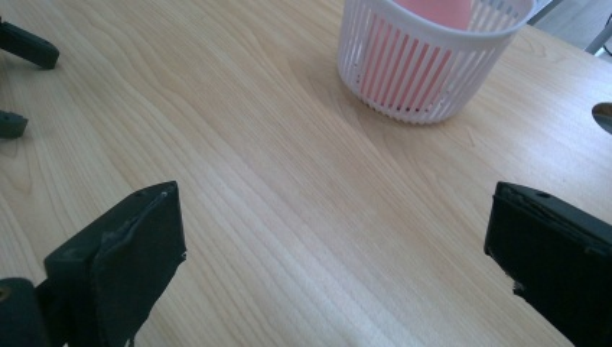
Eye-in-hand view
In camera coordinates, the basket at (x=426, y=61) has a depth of 20.6 cm.
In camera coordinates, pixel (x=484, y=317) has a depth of 18.3 cm.
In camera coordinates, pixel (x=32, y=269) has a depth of 18.9 cm.
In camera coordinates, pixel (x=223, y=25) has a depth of 34.0 cm.
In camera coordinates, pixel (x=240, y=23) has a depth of 34.2 cm.
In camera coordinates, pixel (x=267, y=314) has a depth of 18.0 cm.
